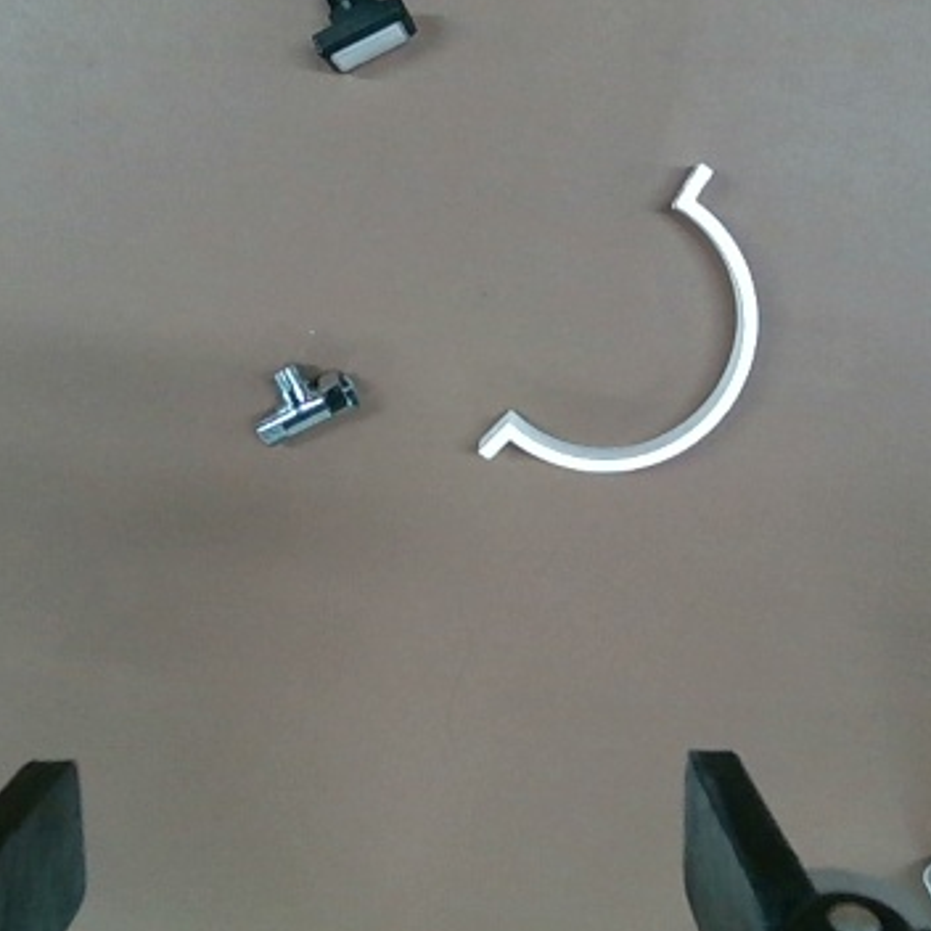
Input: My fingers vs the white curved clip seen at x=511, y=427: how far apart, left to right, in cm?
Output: Right: 4.2 centimetres
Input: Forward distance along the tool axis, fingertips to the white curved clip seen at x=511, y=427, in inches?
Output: 16.0 inches
